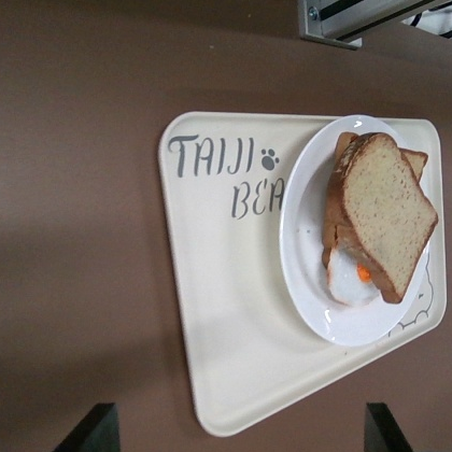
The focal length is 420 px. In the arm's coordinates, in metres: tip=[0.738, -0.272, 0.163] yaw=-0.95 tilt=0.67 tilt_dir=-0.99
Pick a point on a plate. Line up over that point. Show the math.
Plate: at (343, 325)
Where the gripper would land: (110, 324)
Offset right in the picture: about 0.240 m
Offset up in the picture: about -0.046 m
Picture right, in the arm's axes = (cos(yaw), sin(yaw)) = (cos(-0.95), sin(-0.95)) = (0.582, -0.813)
Picture up, in the arm's axes = (-sin(yaw), cos(yaw)) = (0.813, 0.582)
Move = offset right * picture right + offset up * picture up = 0.240 * (0.582, -0.813) + (-0.046) * (0.813, 0.582) = (0.102, -0.222) m
New position = tip + move = (0.738, -0.272) + (0.102, -0.222) = (0.840, -0.494) m
Length of the move = sqrt(0.102^2 + (-0.222)^2) = 0.244 m
Lined up already (within 0.02 m)? 0.244 >= 0.02, so no
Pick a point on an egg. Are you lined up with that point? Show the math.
Egg: at (350, 286)
Where the gripper would land: (110, 324)
Offset right in the picture: about 0.243 m
Offset up in the picture: about -0.004 m
Picture right, in the arm's axes = (cos(yaw), sin(yaw)) = (cos(-0.95), sin(-0.95)) = (0.582, -0.813)
Picture up, in the arm's axes = (-sin(yaw), cos(yaw)) = (0.813, 0.582)
Move = offset right * picture right + offset up * picture up = 0.243 * (0.582, -0.813) + (-0.004) * (0.813, 0.582) = (0.138, -0.200) m
New position = tip + move = (0.738, -0.272) + (0.138, -0.200) = (0.876, -0.472) m
Length of the move = sqrt(0.138^2 + (-0.200)^2) = 0.243 m
Lined up (within 0.02 m)? 0.243 >= 0.02, so no
